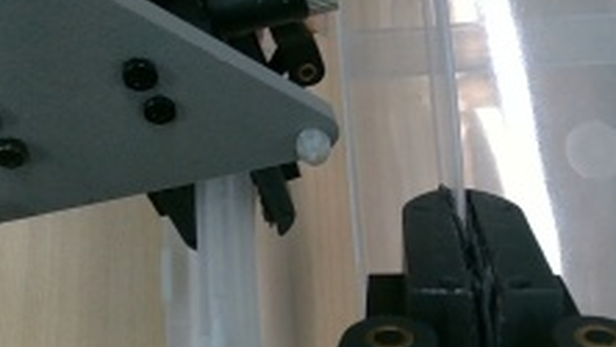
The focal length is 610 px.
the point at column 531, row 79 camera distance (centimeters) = 22
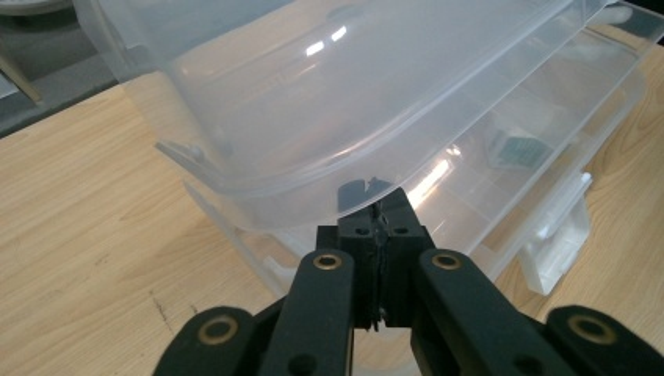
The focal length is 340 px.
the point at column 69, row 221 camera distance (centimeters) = 31
